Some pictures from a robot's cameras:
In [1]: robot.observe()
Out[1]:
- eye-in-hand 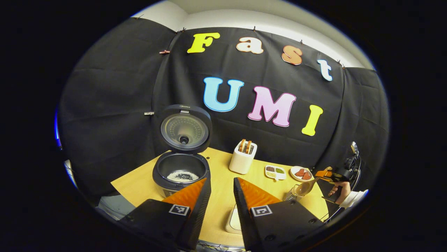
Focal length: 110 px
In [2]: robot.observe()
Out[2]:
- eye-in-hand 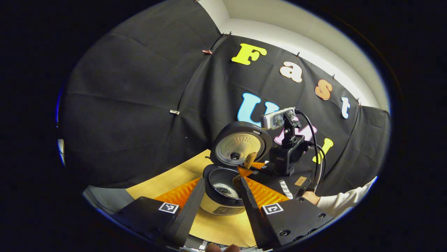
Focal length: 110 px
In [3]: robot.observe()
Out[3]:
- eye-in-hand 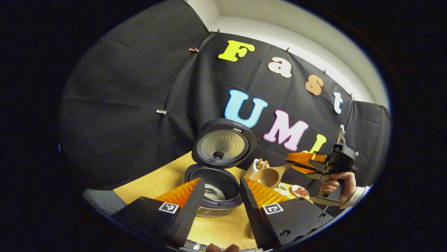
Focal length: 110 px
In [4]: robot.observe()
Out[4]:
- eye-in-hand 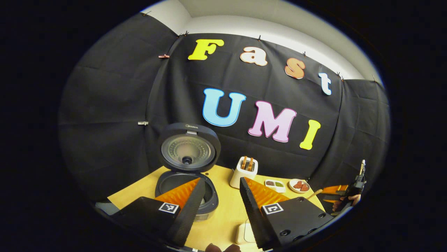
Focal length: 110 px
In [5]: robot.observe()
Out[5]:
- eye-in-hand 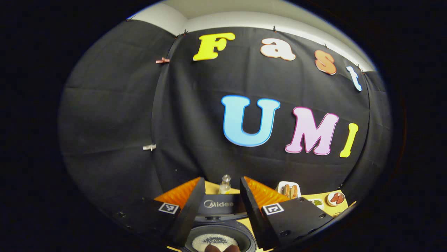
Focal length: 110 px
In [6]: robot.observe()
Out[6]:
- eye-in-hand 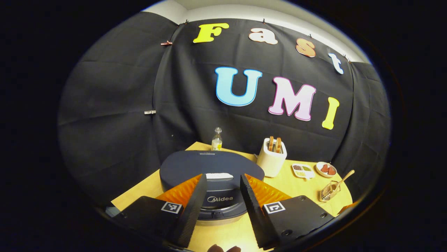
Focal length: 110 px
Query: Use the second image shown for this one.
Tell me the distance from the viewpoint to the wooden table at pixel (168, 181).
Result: roughly 0.41 m
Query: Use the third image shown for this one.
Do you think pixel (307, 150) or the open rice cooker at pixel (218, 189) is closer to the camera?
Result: the open rice cooker at pixel (218, 189)
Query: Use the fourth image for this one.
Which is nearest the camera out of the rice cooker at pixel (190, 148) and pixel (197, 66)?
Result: the rice cooker at pixel (190, 148)
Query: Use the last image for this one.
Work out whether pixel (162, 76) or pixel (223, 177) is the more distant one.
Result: pixel (162, 76)
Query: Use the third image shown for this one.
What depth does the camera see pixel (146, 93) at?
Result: roughly 0.63 m
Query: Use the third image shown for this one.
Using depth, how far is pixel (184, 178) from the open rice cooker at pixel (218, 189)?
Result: roughly 0.19 m
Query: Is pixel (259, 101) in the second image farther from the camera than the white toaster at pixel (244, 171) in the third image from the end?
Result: yes
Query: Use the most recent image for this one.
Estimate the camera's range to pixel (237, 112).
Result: roughly 0.78 m
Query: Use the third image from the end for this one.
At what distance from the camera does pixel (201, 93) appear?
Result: roughly 0.86 m
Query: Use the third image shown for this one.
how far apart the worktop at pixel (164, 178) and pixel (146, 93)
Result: roughly 0.65 m
